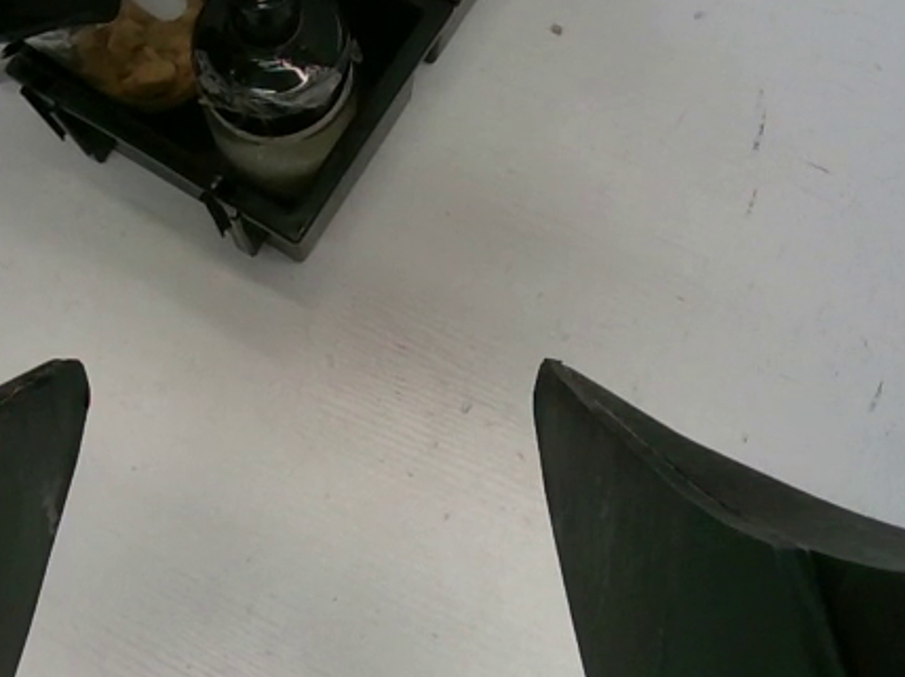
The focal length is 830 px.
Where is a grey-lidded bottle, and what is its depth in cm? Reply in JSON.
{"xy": [273, 47], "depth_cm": 28.4}
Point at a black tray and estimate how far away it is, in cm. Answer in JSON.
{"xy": [406, 5], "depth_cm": 33.7}
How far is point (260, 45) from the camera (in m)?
0.283
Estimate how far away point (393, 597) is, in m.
0.356
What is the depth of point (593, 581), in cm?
11.7
